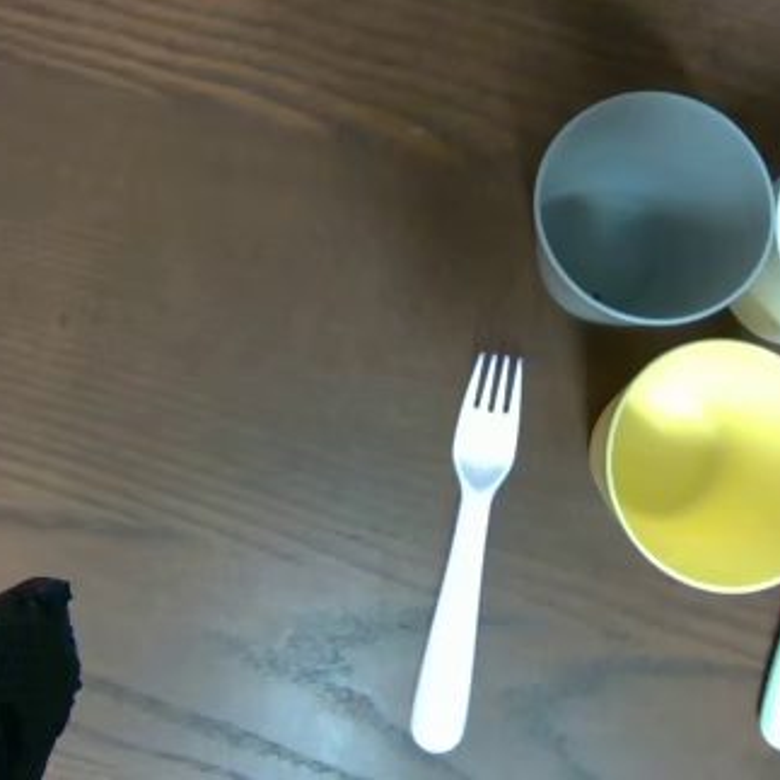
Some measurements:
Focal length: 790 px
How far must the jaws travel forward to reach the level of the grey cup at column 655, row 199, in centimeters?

Still 23.9 cm.

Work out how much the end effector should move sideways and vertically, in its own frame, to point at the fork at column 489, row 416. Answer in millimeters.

It's 21 mm to the right and 97 mm down.

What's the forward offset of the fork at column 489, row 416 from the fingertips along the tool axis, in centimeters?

About 20.8 cm along the axis.

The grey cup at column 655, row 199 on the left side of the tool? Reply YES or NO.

NO

